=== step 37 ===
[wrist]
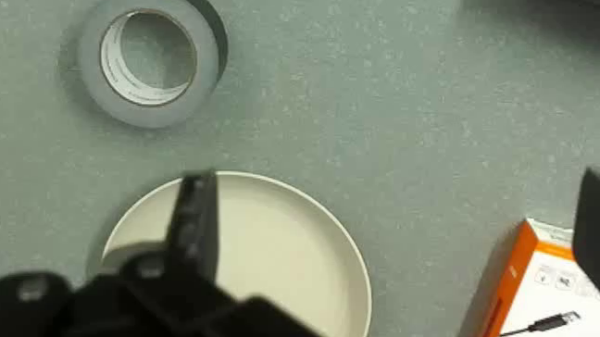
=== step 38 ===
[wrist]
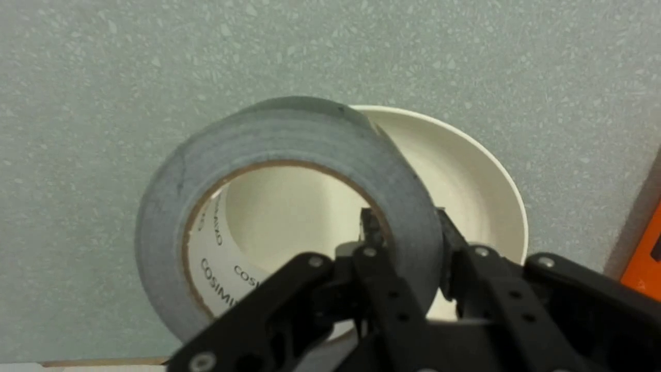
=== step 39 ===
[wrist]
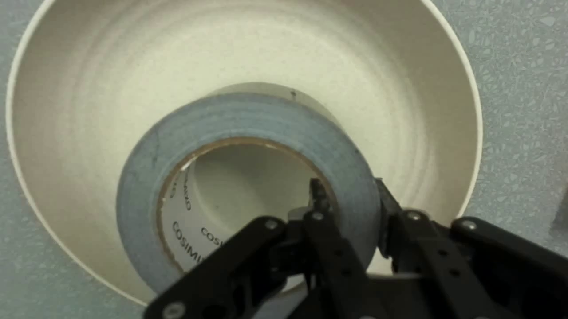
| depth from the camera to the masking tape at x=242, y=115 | 0.13 metres |
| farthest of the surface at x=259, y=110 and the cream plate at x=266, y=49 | The cream plate at x=266, y=49 |
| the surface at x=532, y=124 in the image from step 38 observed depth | 0.27 metres |
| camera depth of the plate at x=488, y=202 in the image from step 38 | 0.28 metres |
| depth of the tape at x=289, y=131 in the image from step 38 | 0.13 metres |
